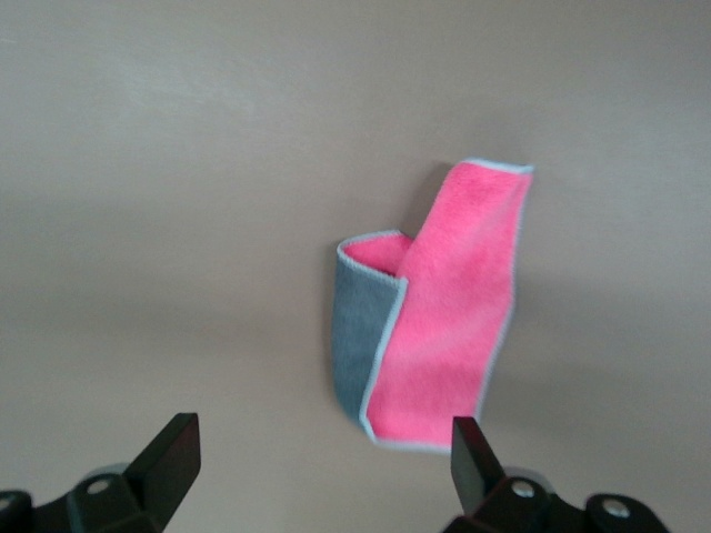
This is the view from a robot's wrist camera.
> Compared to 2 inches, is the towel wider? Answer yes or no.
Yes.
